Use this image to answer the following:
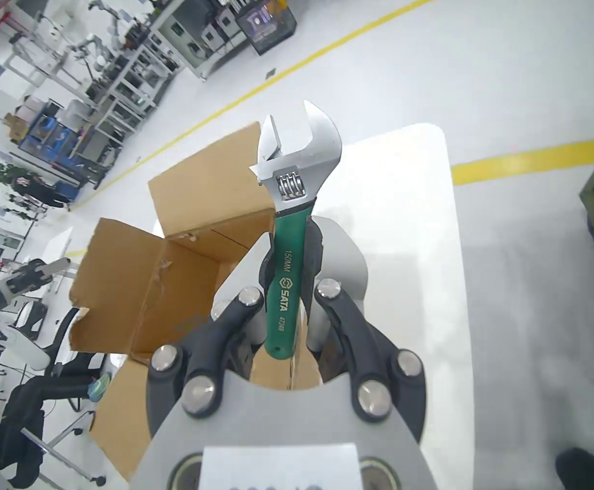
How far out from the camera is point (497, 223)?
824 millimetres

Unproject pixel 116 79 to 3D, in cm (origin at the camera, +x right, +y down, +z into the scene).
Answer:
(-308.4, -280.7, 360.2)

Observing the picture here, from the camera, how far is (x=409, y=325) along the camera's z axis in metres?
0.327

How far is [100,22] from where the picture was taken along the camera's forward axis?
3.701 meters

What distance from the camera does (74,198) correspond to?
5.087m

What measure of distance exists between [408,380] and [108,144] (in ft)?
20.095

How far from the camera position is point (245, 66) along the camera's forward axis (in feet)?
8.298

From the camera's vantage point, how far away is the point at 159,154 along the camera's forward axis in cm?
304.6

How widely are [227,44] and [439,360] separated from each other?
12.016ft

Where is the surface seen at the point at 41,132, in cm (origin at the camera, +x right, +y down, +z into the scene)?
(-528.3, -231.8, 424.9)

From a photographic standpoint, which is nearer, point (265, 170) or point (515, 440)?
point (265, 170)

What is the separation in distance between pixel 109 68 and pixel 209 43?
2.392 metres

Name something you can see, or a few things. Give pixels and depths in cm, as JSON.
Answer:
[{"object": "wrench", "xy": [294, 217], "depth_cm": 12.1}]

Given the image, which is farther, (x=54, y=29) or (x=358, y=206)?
(x=54, y=29)

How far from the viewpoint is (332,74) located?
5.388ft

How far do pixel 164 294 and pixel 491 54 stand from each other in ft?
5.641

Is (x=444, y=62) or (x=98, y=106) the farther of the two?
(x=98, y=106)

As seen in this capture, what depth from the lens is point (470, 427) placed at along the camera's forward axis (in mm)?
254
